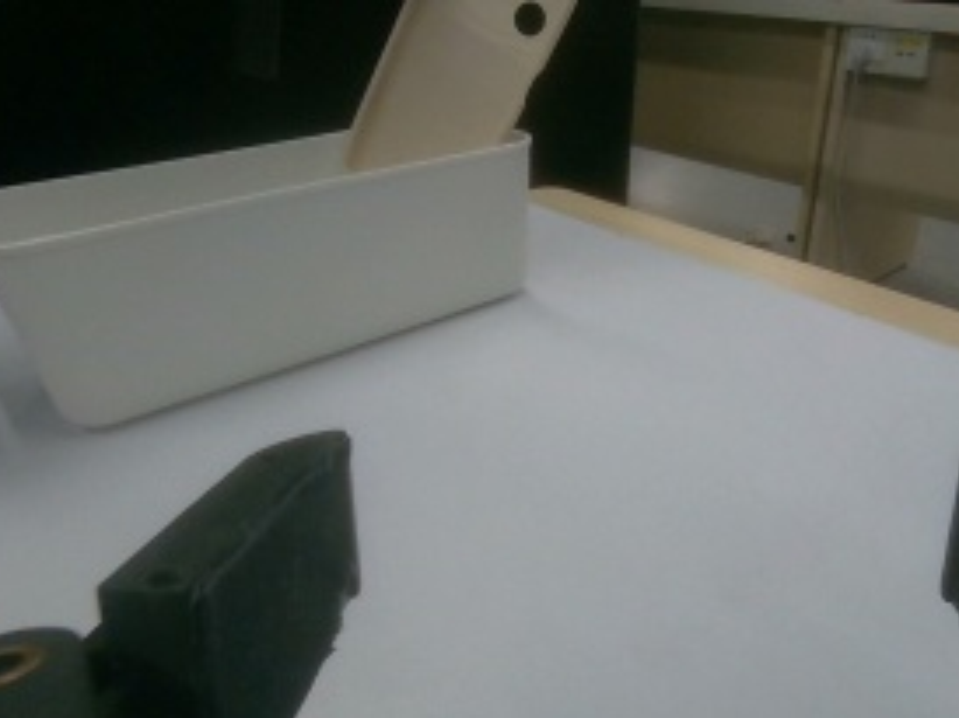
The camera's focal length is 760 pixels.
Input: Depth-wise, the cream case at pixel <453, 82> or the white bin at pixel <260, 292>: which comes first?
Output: white bin
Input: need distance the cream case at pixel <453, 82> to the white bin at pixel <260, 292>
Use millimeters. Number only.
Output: 165
